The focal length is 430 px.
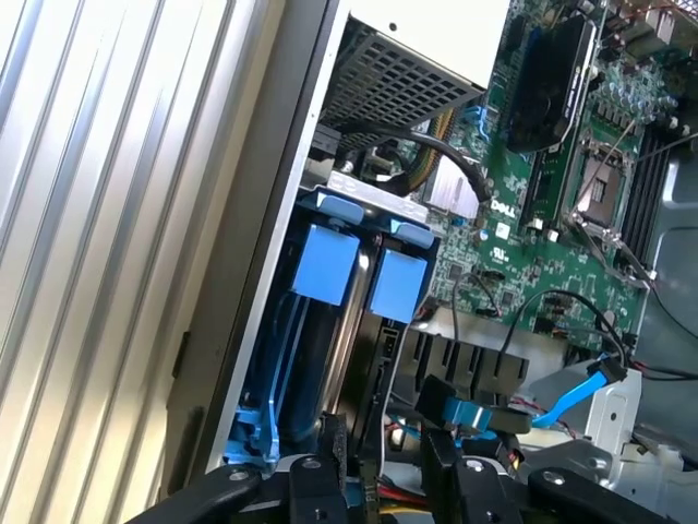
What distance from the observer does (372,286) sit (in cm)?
17.0

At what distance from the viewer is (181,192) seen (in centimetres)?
29.0

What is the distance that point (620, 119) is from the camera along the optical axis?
15.68 inches

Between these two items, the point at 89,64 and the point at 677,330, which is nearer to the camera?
the point at 89,64

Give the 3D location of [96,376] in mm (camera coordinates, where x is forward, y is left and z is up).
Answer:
(276, 163, -71)

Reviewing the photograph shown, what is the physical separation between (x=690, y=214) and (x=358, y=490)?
0.436 meters

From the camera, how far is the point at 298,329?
183 mm

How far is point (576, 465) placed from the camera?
0.755 ft

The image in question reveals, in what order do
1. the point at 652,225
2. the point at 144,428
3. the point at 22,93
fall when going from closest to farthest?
the point at 22,93 < the point at 144,428 < the point at 652,225

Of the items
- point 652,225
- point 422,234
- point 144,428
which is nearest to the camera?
point 422,234

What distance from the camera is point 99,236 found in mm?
272

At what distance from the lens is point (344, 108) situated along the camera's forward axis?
22.3 centimetres

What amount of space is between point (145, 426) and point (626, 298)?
445 millimetres

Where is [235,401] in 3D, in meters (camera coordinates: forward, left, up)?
(0.137, 0.036, -0.043)

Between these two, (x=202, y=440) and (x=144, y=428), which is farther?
(x=144, y=428)

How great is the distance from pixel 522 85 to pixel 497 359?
0.217 m

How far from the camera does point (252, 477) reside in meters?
0.091

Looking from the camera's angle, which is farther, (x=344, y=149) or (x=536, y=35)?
(x=536, y=35)

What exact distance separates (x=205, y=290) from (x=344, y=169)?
130mm

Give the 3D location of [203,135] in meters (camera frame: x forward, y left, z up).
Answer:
(0.294, 0.100, 0.090)

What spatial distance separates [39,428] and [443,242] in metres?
0.303

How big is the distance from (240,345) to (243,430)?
0.222 feet

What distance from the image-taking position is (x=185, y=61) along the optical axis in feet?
0.941
